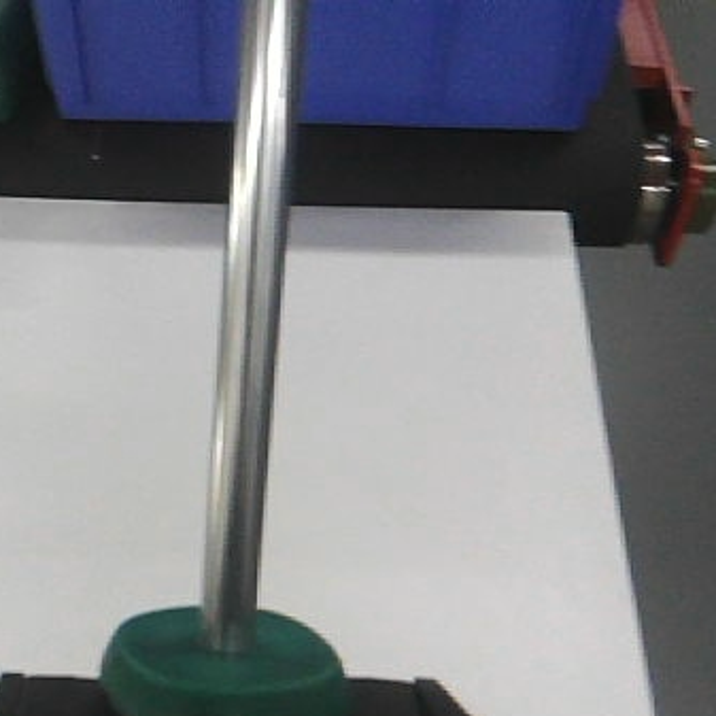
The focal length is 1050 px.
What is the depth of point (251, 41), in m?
0.138
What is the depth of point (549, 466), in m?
0.674
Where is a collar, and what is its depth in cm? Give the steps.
Position in the image: (224, 676)
Edge pixels: (100, 676), (345, 676)
Size in the image = 345 − 100 = 245 px
True size ≈ 2.3 cm
Distance = focal length × true size ÷ size in the image = 1050 × 2.3 ÷ 245 = 9.9 cm
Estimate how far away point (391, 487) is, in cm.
66.7
